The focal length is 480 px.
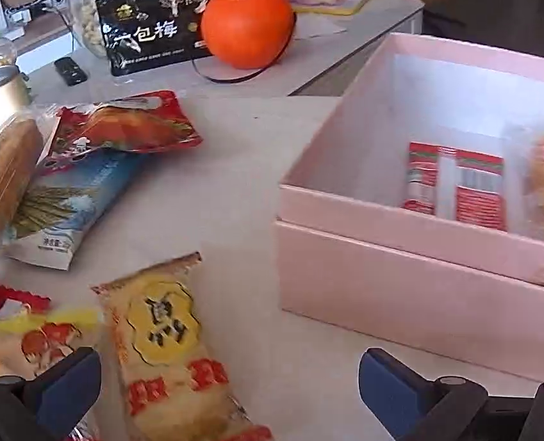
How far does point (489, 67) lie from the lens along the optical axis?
288mm

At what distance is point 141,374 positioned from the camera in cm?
16.6

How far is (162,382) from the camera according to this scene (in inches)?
6.49

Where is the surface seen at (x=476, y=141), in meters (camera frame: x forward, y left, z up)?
(0.310, -0.144, 0.056)

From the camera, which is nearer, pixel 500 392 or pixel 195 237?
pixel 500 392

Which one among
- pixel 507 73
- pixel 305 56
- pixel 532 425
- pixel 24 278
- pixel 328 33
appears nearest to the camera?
pixel 532 425

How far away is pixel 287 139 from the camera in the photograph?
332 mm

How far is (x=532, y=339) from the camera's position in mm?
158

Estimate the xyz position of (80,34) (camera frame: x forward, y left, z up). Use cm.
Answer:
(84.7, 37.3, 37.6)

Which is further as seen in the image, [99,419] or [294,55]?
[294,55]

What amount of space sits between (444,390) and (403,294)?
84mm

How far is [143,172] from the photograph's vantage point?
0.31 meters

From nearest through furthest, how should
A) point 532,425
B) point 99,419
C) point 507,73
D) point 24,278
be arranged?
point 532,425 < point 99,419 < point 24,278 < point 507,73

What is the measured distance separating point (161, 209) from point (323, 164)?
0.11 meters

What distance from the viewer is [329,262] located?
0.596ft

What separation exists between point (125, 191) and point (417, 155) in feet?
0.62

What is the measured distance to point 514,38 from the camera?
6.895 feet

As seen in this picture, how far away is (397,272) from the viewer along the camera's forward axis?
170 millimetres

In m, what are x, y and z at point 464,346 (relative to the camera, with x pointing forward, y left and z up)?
(0.176, -0.078, -0.049)

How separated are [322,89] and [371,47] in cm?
20.4

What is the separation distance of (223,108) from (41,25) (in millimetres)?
1952

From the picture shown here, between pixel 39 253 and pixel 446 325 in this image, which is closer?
pixel 446 325

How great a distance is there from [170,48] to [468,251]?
0.76m
